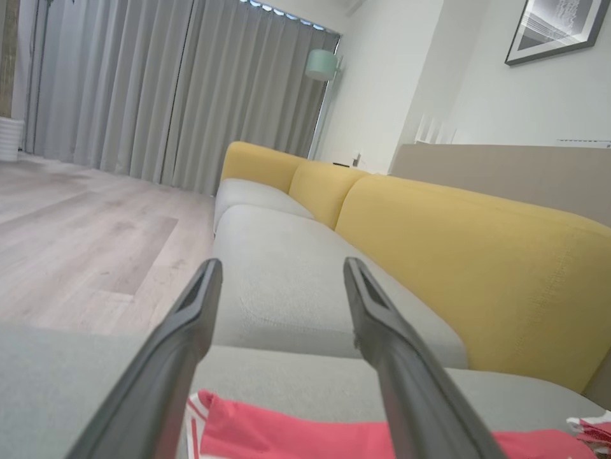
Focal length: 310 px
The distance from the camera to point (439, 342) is 69.0 centimeters.
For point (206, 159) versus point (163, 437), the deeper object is point (206, 159).
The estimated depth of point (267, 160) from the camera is 275.2 centimeters.
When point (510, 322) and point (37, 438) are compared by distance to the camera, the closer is point (37, 438).
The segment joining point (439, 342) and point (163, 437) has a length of 74.2 centimeters.
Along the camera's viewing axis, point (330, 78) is 308.4 centimeters out.
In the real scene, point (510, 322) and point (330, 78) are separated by 291.5 centimeters, point to point.
